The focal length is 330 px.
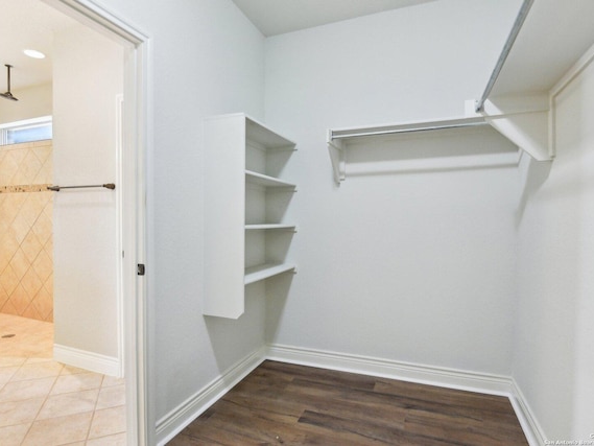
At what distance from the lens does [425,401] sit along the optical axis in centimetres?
201

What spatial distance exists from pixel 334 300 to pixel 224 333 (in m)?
0.83

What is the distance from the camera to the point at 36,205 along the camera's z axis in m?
3.63

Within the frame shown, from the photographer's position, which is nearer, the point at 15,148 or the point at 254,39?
the point at 254,39

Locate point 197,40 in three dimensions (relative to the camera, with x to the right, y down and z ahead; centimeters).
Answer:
(-57, -105, 190)

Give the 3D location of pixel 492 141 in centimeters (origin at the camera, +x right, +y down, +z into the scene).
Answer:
(124, -52, 208)

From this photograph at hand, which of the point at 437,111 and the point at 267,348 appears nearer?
the point at 437,111

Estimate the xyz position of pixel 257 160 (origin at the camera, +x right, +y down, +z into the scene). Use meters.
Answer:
(-0.30, -0.48, 2.54)

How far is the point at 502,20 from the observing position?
2.05 m

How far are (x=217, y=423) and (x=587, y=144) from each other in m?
2.11

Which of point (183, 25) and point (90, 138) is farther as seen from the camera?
point (90, 138)

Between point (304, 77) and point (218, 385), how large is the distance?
226cm

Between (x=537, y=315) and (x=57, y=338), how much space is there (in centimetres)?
328

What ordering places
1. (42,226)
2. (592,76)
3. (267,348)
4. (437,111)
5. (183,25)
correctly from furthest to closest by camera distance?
(42,226)
(267,348)
(437,111)
(183,25)
(592,76)

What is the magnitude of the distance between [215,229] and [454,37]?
1.98 meters

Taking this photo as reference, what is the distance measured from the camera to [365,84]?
93.7 inches

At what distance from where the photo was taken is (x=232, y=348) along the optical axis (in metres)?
2.25

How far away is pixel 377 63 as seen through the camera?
7.70ft

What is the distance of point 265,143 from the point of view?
2.51m

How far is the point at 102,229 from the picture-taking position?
243 cm

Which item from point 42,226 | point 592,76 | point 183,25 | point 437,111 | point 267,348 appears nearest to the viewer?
point 592,76

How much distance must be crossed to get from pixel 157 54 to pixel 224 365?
1.85m

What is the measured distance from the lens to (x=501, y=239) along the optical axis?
2.09 m
